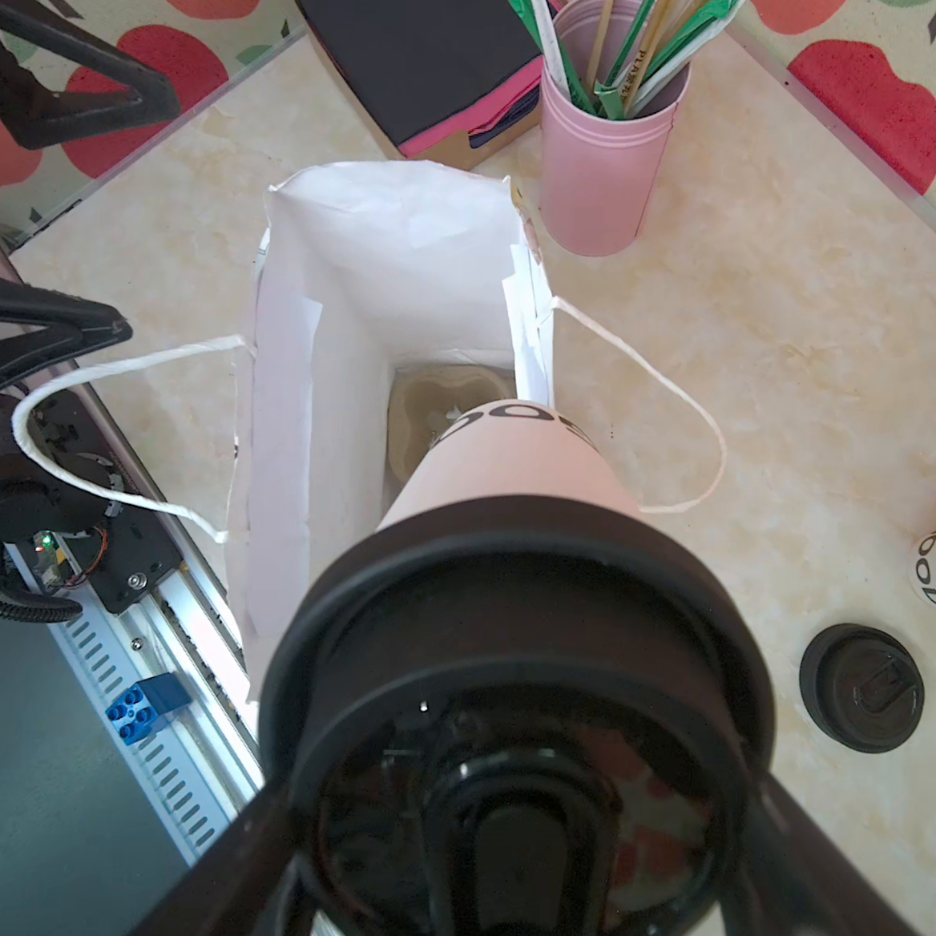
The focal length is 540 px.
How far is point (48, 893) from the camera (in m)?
0.43
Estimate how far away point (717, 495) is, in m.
0.47
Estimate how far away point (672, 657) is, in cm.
7.3
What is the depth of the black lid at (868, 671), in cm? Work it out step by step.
Real span ≈ 8.7 cm
Endpoints: (835, 739), (888, 634)
Span in the image = √((888 - 835)² + (739 - 634)²) = 118 px
Distance from the camera = focal length · real span / span in the image = 540 · 8.7 / 118 = 39.8 cm
